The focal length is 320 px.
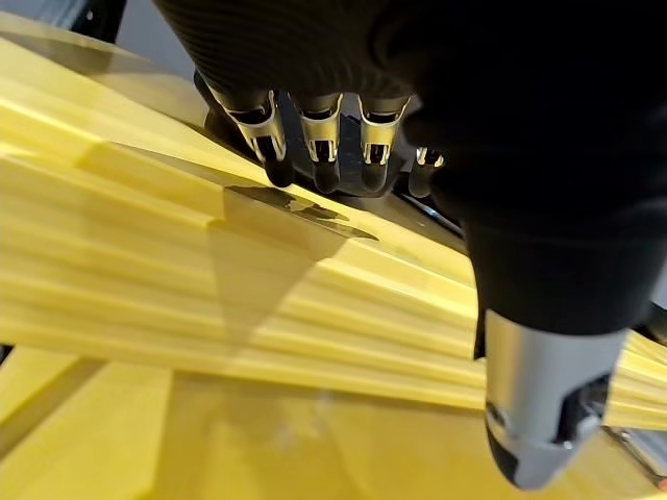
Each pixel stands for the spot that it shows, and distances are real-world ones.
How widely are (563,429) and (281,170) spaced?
0.152m

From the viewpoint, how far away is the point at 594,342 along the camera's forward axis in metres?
0.059

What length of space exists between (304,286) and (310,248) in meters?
0.013

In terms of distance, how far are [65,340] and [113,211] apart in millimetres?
44

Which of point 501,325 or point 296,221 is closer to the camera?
point 501,325

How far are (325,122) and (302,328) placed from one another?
0.102m

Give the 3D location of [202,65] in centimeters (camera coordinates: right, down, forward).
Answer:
(-3.5, -5.2, 8.3)

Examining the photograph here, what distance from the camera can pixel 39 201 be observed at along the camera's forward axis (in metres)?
0.076

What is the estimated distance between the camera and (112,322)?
9.2 cm

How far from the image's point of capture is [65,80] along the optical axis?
16.4 centimetres

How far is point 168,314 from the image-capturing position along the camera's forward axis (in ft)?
0.292

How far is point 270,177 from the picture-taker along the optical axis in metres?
0.160

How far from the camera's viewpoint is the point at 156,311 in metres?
0.089

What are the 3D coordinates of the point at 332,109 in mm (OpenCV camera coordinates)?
(-4, -72, 149)

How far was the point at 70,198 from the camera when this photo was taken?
77 millimetres

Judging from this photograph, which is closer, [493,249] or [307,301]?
[493,249]

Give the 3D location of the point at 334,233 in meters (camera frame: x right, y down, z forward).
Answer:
(-0.002, -0.013, 0.117)

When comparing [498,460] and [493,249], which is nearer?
[493,249]

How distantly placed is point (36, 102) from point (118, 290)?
0.237 feet

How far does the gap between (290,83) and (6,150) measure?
0.070m

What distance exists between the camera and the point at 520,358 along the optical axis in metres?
0.065
